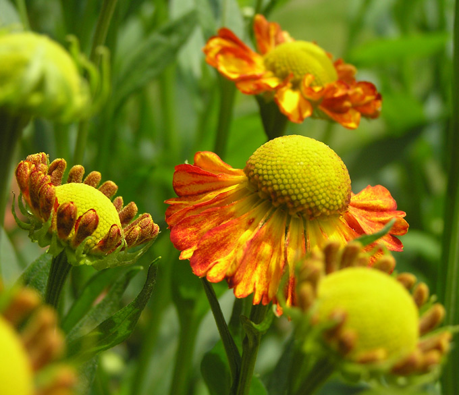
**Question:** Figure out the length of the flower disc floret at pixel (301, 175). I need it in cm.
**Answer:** 1.9

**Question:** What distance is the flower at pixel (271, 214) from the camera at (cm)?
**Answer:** 16.8

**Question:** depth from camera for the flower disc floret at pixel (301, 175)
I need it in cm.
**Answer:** 16.3

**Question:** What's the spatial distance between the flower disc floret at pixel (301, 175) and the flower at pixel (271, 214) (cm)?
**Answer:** 1.0

